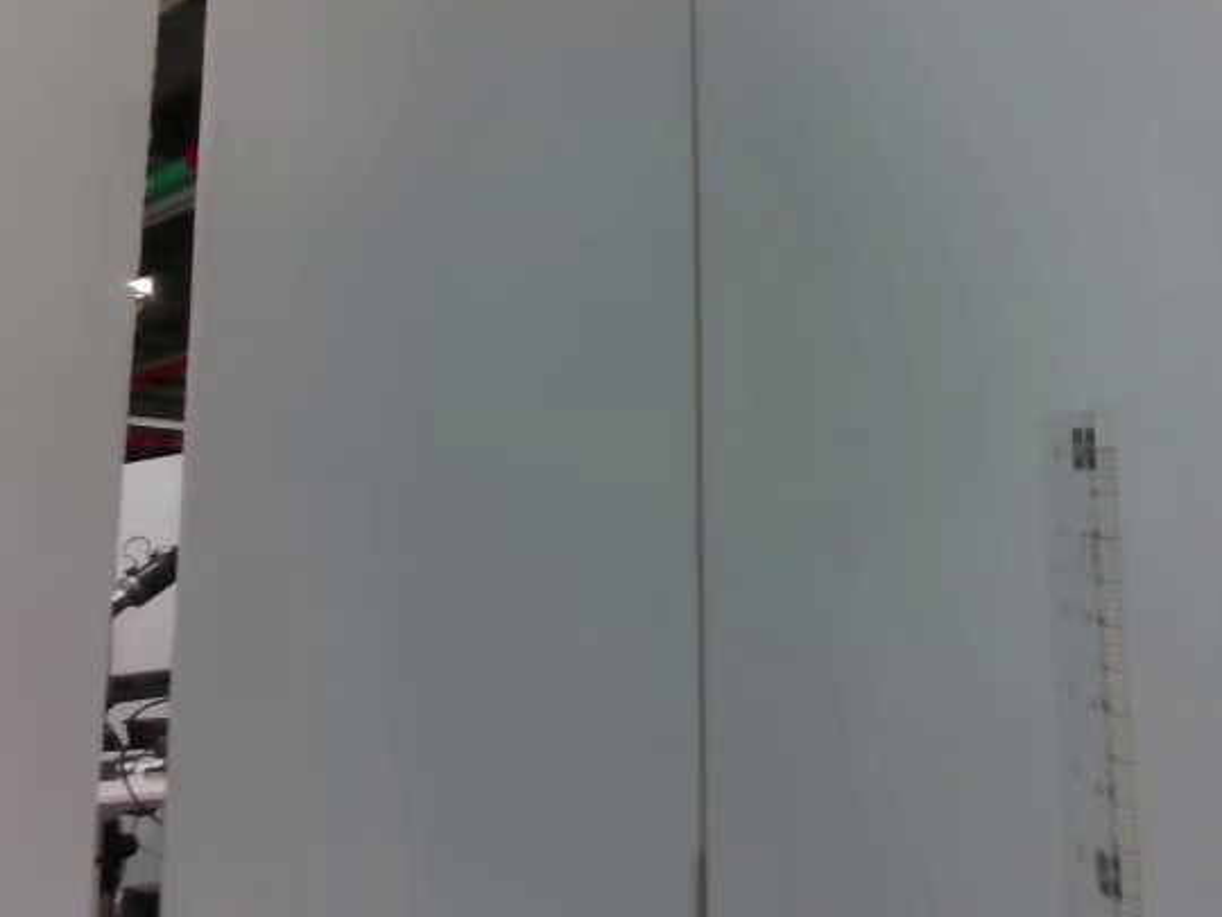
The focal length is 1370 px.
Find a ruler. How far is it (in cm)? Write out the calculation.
Location: (1082, 481)
Edge pixels: (1055, 667), (1125, 663)
Apparent size = √((1125 - 1055)² + (667 - 663)²) = 70 px
True size ≈ 2.1 cm
Distance = focal length · true size / apparent size = 1370 · 2.1 / 70 = 41.1 cm
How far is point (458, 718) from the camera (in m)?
0.603
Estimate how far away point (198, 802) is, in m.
0.742
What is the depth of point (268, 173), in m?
0.770
